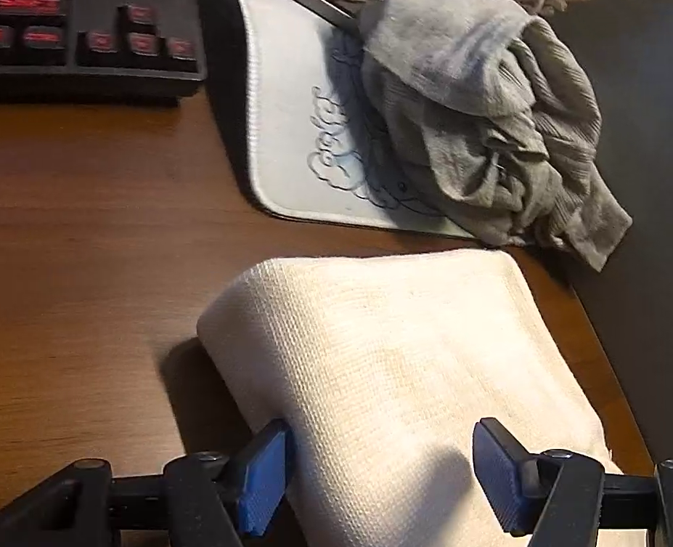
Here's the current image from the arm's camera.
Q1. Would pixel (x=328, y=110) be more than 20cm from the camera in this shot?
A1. yes

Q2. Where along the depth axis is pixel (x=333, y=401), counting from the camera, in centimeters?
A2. about 14.3cm

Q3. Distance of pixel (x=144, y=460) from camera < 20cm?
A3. yes

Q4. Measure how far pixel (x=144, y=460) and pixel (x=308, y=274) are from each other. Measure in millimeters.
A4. about 78mm

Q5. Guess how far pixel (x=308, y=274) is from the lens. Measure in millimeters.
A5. about 158mm

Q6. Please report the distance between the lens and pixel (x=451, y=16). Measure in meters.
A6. about 0.263m

